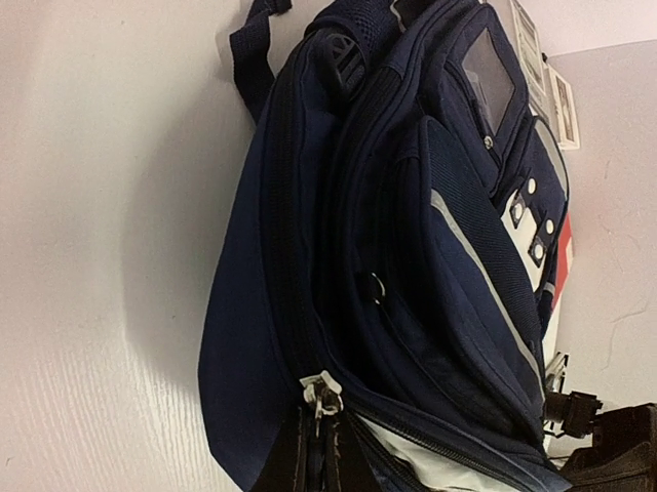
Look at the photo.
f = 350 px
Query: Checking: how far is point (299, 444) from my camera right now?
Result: 0.071m.
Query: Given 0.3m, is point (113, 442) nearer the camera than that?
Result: Yep.
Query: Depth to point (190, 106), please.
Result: 0.177m.
